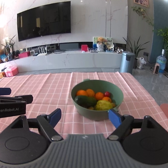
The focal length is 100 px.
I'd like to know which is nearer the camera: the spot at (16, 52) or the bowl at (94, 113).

The nearer one is the bowl at (94, 113).

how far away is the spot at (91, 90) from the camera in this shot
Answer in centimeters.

Looks like 42.1 cm.

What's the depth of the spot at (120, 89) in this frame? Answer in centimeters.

That's 36.7 cm.

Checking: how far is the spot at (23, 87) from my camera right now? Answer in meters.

About 0.536 m from the camera.

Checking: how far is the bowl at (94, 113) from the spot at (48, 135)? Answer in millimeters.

They're about 241 mm apart.

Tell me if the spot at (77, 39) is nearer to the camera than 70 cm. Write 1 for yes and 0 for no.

0

